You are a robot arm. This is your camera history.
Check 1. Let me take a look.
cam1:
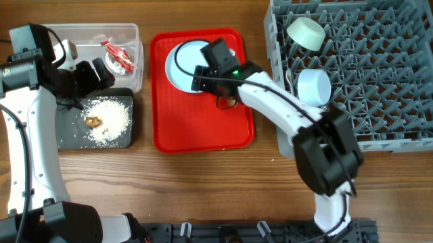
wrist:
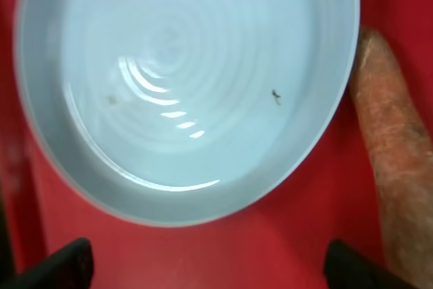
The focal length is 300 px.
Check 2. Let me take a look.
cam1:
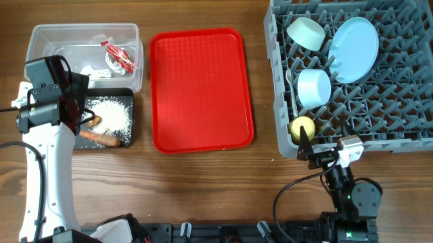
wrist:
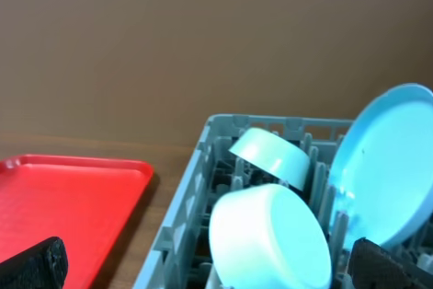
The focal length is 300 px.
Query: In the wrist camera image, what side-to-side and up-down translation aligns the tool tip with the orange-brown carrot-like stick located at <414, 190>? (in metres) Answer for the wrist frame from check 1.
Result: 0.073 meters right, 0.012 meters up
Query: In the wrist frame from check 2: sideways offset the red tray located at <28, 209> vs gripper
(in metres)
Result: 0.269 meters left
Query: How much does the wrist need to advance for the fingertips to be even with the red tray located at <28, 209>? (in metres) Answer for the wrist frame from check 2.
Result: around 0.285 meters
